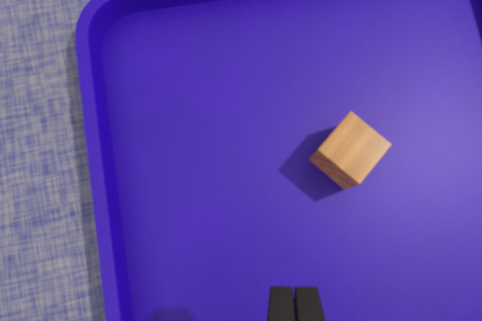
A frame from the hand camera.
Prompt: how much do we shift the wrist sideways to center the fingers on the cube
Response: right by 36 mm

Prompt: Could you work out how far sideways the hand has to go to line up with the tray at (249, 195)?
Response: left by 21 mm

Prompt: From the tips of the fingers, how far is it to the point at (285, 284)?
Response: 81 mm

